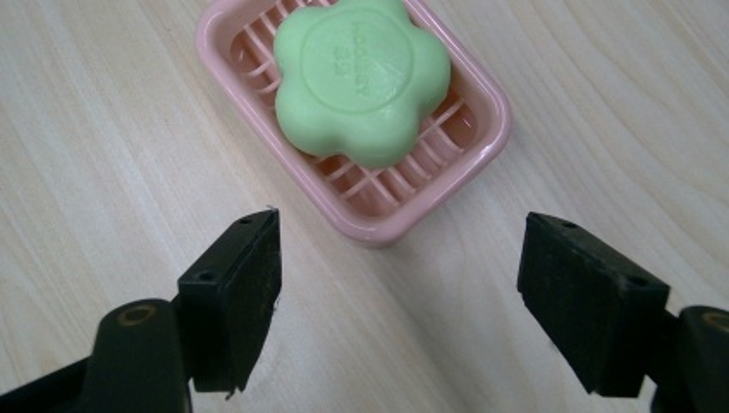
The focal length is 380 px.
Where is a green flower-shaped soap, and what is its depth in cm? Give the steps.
Location: (363, 64)
Opposite edges: (282, 84), (447, 84)
Size in pixels = 447 − 282 = 165 px
Physical size ≈ 5.8 cm
Depth = focal length × physical size ÷ size in pixels = 380 × 5.8 ÷ 165 = 13.4 cm
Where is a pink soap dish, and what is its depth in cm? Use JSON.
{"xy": [373, 202], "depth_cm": 16.0}
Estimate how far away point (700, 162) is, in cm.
17.5
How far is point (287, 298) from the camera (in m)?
0.17
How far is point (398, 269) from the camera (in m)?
0.17
